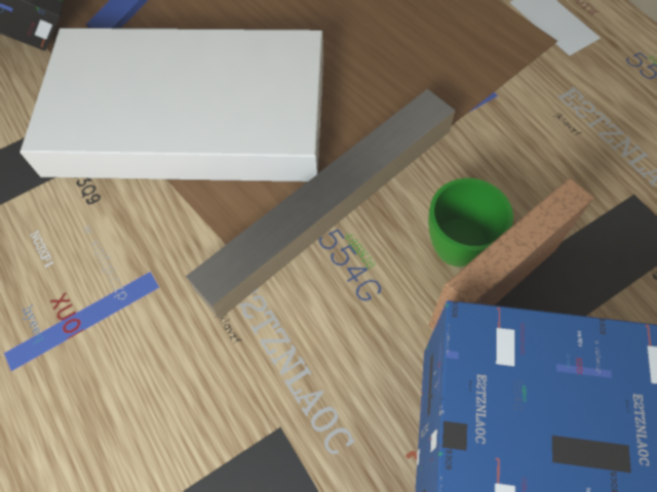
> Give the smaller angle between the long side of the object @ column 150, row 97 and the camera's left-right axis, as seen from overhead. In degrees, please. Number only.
2
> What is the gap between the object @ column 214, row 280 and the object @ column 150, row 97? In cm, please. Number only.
0.7
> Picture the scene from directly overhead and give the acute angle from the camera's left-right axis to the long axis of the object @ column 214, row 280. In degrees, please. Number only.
42
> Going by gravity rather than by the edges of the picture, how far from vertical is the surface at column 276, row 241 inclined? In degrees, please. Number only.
90
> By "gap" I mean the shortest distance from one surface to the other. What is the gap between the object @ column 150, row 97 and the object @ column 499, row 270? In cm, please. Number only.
11.5
